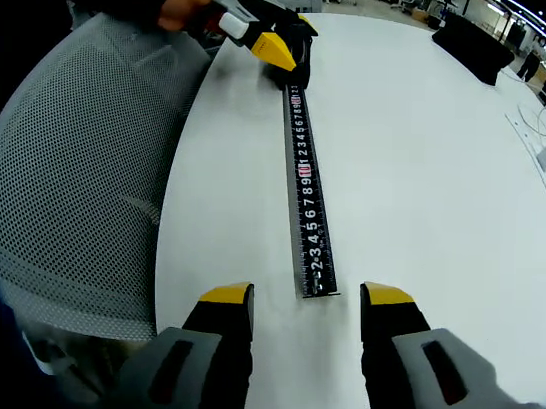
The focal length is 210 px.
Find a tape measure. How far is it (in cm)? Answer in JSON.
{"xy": [308, 219], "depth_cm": 15.8}
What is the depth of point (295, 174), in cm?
17.9
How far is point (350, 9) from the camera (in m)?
2.491
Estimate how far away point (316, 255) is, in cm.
14.3
